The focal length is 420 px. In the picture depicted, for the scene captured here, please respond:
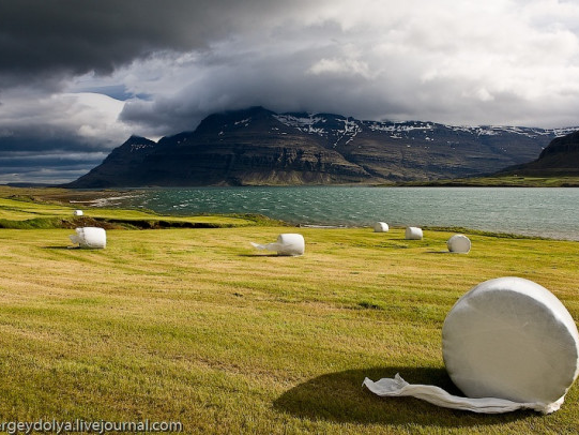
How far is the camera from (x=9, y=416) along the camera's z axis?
8.43 metres

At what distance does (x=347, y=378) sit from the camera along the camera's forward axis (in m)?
10.3

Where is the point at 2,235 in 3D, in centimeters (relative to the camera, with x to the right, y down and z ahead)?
(-2968, 185, 4484)

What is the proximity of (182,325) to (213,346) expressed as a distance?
2.24 metres

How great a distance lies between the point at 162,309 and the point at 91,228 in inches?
916

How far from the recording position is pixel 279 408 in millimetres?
8854

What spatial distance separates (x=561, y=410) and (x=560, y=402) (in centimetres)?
17

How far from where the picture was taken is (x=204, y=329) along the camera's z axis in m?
13.5

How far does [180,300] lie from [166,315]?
2.62m

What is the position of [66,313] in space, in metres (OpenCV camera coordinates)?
(-7.64, 3.30, 14.80)

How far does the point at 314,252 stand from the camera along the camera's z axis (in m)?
39.2

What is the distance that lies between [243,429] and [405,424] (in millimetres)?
3182

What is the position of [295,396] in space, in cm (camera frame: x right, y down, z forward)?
(15, 396, 931)

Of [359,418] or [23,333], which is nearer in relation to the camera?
[359,418]

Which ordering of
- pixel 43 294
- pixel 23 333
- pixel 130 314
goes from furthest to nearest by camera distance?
pixel 43 294
pixel 130 314
pixel 23 333

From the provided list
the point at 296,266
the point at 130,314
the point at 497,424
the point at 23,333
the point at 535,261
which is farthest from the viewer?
the point at 535,261

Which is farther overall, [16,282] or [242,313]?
[16,282]

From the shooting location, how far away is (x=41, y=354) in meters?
11.1

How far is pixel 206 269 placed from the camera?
26.6 meters

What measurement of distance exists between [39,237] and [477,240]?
54.5 m

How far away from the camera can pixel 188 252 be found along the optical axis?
35907 mm

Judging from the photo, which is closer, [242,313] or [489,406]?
[489,406]

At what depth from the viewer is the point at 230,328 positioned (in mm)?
13650
